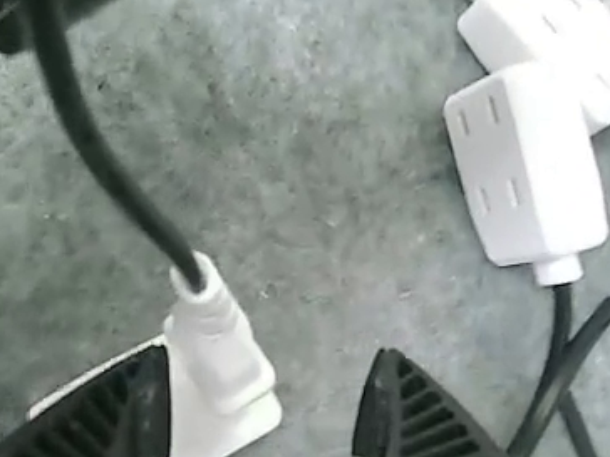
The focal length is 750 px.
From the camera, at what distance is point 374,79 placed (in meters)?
0.21

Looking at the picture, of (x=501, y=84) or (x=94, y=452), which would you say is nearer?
(x=94, y=452)

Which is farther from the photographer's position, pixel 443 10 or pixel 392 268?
pixel 443 10

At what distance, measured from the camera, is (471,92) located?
0.20 meters

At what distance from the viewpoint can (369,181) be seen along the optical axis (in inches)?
8.19

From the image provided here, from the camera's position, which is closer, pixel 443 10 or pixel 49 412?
pixel 49 412

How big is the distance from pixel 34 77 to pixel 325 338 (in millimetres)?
98

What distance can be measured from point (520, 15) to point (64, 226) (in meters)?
0.13

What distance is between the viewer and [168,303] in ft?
0.60

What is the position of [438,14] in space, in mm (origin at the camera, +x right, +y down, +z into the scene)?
(38, -62, 227)

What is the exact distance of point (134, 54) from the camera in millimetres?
191

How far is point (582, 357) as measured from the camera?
20.3cm

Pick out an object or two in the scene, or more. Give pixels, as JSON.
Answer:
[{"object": "white connector", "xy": [218, 354]}]

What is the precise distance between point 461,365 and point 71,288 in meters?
0.10

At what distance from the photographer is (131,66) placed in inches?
7.49

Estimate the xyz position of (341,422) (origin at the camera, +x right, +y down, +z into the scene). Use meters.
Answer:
(0.009, 0.049, 0.192)

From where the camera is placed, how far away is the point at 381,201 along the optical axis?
0.683 ft

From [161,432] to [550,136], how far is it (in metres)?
0.13
